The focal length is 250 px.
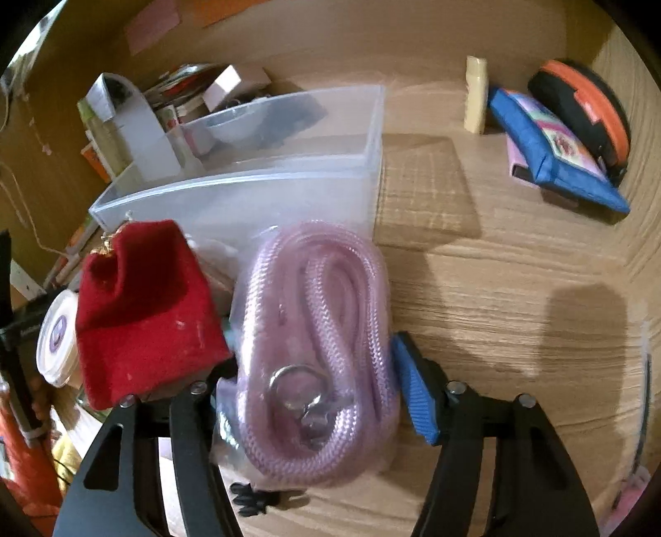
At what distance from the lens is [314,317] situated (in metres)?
0.094

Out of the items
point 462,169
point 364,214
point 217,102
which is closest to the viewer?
point 364,214

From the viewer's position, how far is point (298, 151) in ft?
0.851

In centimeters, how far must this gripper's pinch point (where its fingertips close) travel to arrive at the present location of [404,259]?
7.1

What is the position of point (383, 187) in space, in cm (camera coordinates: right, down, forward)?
(4.7, -7.4, 20.2)

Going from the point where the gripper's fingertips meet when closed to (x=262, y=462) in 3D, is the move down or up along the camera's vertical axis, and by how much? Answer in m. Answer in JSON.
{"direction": "down", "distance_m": 0.022}

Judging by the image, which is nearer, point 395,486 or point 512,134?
point 395,486

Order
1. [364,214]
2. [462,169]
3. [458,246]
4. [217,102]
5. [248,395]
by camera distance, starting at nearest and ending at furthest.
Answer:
1. [248,395]
2. [364,214]
3. [458,246]
4. [462,169]
5. [217,102]

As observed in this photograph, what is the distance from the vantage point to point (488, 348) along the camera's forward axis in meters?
0.110

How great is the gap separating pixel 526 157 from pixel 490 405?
0.193m

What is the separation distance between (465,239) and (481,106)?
197 mm

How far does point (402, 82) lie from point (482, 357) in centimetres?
33.4

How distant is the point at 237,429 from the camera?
6.5cm

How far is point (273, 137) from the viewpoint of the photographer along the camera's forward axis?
0.816ft

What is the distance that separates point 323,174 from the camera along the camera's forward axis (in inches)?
4.14

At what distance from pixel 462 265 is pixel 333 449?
5.00 inches

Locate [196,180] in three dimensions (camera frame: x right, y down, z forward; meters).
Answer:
(-0.072, -0.052, 0.121)

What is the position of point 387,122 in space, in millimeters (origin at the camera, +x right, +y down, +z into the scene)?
(81, -204, 291)

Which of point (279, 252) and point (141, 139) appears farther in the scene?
point (141, 139)

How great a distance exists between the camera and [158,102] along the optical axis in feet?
0.760

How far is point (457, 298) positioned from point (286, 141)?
232mm

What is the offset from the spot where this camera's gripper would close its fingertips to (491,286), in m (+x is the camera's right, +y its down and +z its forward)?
(0.098, -0.030, 0.001)

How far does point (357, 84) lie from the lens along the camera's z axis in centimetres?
27.6

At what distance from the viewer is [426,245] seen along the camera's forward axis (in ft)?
0.517

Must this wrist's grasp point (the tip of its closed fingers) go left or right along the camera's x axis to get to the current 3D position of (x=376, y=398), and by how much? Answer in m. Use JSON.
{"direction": "right", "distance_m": 0.018}

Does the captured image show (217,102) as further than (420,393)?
Yes

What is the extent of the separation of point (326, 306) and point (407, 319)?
0.058m
